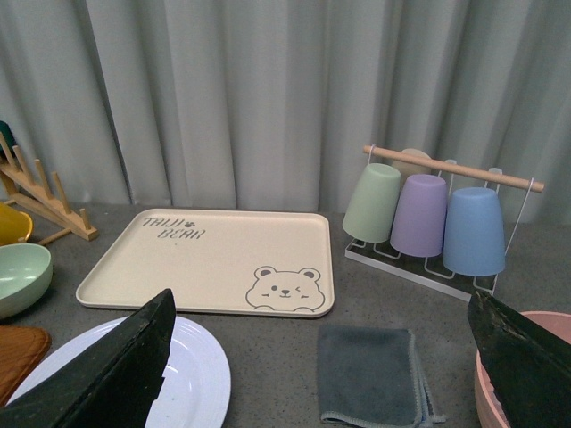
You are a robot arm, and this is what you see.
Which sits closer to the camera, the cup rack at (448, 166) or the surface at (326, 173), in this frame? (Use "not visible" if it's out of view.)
The cup rack at (448, 166) is closer to the camera.
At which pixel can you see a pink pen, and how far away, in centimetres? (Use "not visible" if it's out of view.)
not visible
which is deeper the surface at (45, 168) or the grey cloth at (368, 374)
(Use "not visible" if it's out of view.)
Looks like the surface at (45, 168).
